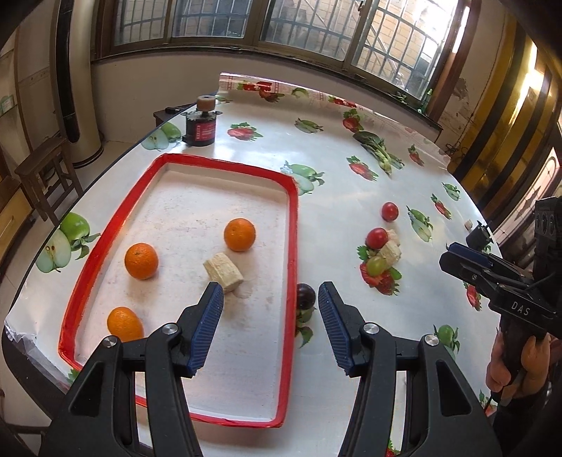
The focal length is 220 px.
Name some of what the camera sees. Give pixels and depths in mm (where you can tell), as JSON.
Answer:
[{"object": "cork lid", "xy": [205, 103], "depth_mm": 309}, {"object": "wooden stool", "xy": [42, 158]}, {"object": "red-rimmed white tray", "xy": [293, 246], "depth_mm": 233}, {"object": "dark plum", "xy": [305, 295], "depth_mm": 201}]

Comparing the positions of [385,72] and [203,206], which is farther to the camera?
[385,72]

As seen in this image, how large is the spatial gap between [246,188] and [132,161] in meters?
0.191

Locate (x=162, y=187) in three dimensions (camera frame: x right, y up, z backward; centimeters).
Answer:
(-15.3, 6.1, -27.7)

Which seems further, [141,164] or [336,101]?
[336,101]

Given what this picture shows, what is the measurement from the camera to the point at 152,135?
0.324 metres

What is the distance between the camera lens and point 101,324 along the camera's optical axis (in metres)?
0.148

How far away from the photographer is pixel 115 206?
0.777 ft

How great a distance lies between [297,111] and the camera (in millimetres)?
568

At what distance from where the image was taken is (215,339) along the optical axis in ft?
0.575

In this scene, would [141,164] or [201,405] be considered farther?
[141,164]

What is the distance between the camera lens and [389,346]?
6.2 centimetres

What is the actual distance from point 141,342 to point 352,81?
4.723 ft

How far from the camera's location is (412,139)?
587 millimetres

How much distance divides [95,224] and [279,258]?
0.785ft

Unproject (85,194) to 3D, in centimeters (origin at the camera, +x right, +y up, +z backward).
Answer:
(-25.1, 5.0, -21.2)

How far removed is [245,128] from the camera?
44.4cm

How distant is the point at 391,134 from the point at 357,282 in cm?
59.8
